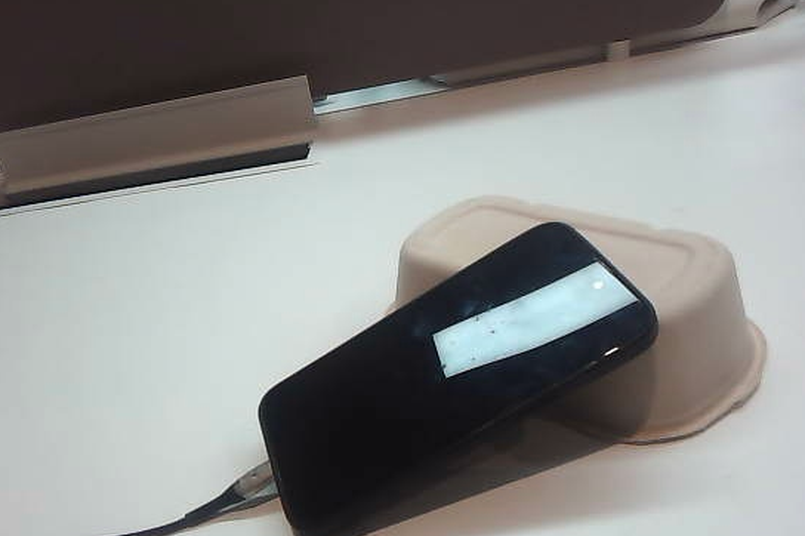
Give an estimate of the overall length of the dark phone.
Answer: Around 0.161 m.
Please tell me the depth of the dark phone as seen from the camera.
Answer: Around 0.266 m.
